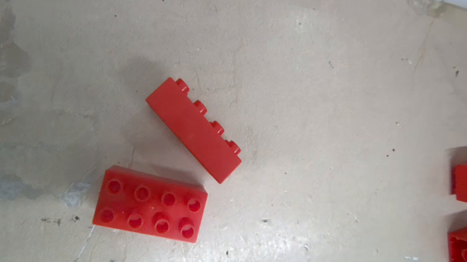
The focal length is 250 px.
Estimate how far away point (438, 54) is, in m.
0.225
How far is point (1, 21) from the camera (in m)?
0.147
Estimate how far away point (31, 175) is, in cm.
15.4
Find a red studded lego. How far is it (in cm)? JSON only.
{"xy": [168, 101], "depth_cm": 14.1}
